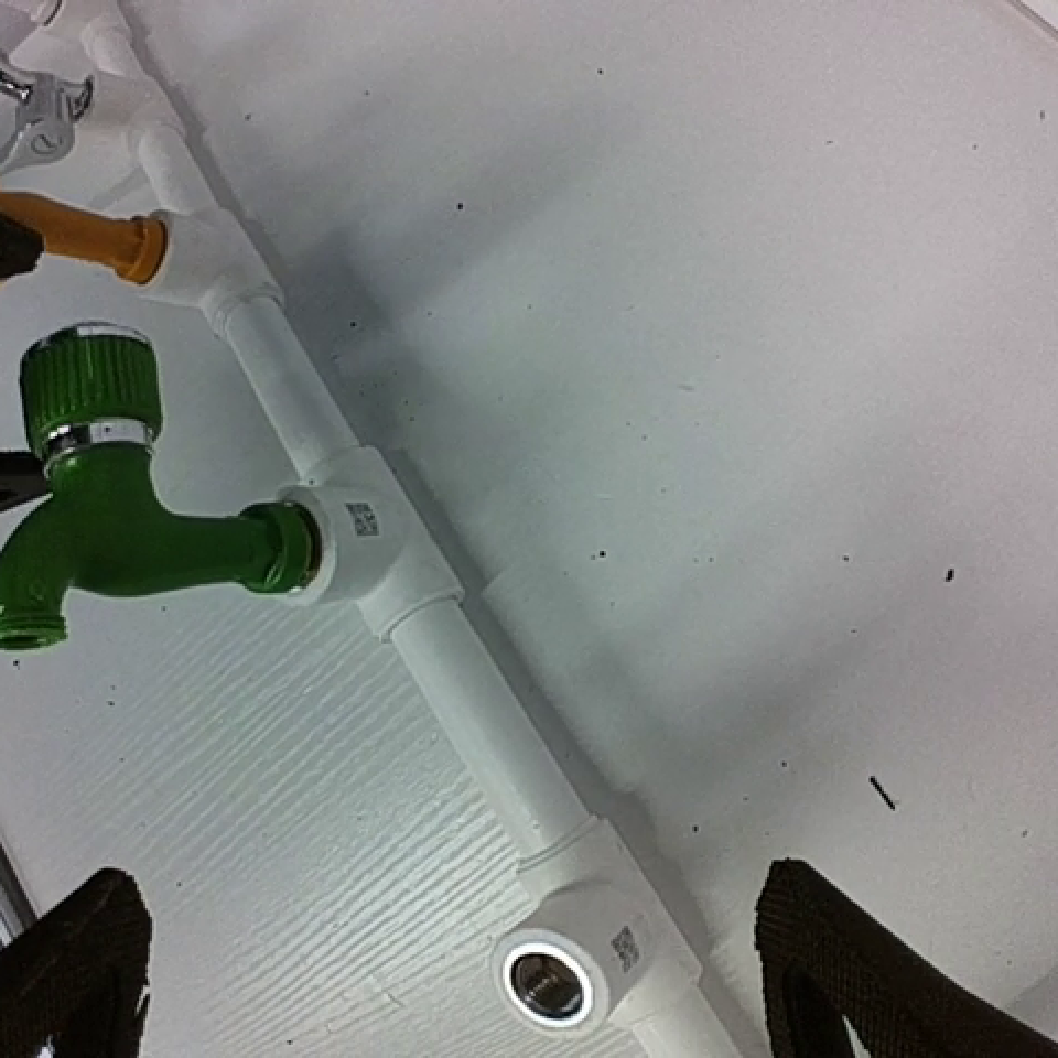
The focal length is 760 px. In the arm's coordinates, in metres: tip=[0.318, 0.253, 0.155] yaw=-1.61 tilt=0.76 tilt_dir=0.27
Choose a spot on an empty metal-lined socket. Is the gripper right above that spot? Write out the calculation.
Empty metal-lined socket: at (552, 981)
Going straight down, the gripper lands at: (582, 804)
Gap right in the picture ≈ -0.004 m
Gap up in the picture ≈ -0.048 m
Picture right, in the arm's axes = (cos(yaw), sin(yaw)) = (cos(-1.61), sin(-1.61)) = (-0.039, -0.999)
Picture up, in the arm's axes = (-sin(yaw), cos(yaw)) = (0.999, -0.039)
Move = gap right × picture right + gap up × picture up = -0.004 × (-0.039, -0.999) + (-0.048) × (0.999, -0.039) = (-0.048, 0.006) m
Goal = tip + move = (0.318, 0.253) + (-0.048, 0.006) = (0.270, 0.259) m
Length of the move = √((-0.048)² + 0.006²) = 0.048 m
Lined up (within 0.02 m)? 0.048 ≥ 0.02, so no
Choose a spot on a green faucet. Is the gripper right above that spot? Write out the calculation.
Green faucet: at (95, 530)
Going straight down, the gripper lands at: (582, 804)
Gap right in the picture ≈ -0.101 m
Gap up in the picture ≈ 0.068 m
Picture right, in the arm's axes = (cos(yaw), sin(yaw)) = (cos(-1.61), sin(-1.61)) = (-0.039, -0.999)
Picture up, in the arm's axes = (-sin(yaw), cos(yaw)) = (0.999, -0.039)
Move = gap right × picture right + gap up × picture up = -0.101 × (-0.039, -0.999) + 0.068 × (0.999, -0.039) = (0.072, 0.098) m
Goal = tip + move = (0.318, 0.253) + (0.072, 0.098) = (0.390, 0.351) m
Length of the move = √(0.072² + 0.098²) = 0.122 m
Lined up (within 0.02 m)? 0.122 ≥ 0.02, so no
